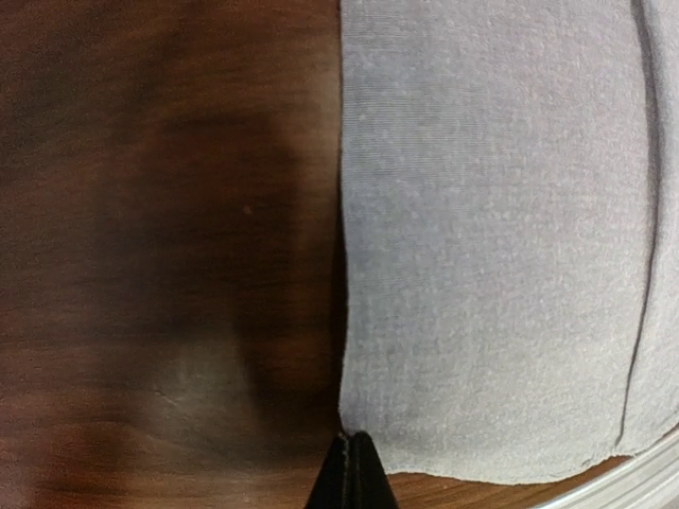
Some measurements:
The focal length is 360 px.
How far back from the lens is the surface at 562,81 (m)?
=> 0.078 m
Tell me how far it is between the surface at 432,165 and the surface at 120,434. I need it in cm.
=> 12.0 cm
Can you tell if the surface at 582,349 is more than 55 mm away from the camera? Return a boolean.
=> True
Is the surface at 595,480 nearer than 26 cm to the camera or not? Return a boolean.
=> True
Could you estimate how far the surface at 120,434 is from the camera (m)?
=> 0.089 m
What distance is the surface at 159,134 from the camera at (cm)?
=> 6.8 cm
